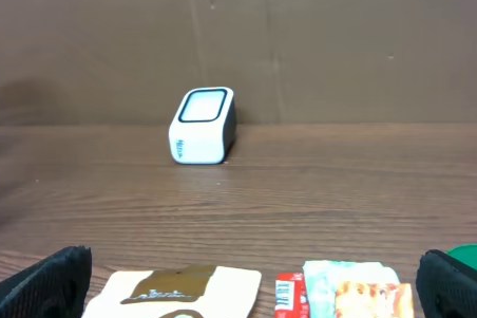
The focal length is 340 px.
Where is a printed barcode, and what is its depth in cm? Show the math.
Position in the image: (283, 285)
Endpoints: (284, 281), (284, 309)
Span in the image = 309 − 281 = 28 px
Real span ≈ 2.5 cm
Distance from the camera = focal length × real span ÷ span in the image = 340 × 2.5 ÷ 28 = 30.4 cm
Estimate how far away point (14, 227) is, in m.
0.451
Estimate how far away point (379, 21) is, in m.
0.530
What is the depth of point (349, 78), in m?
0.580
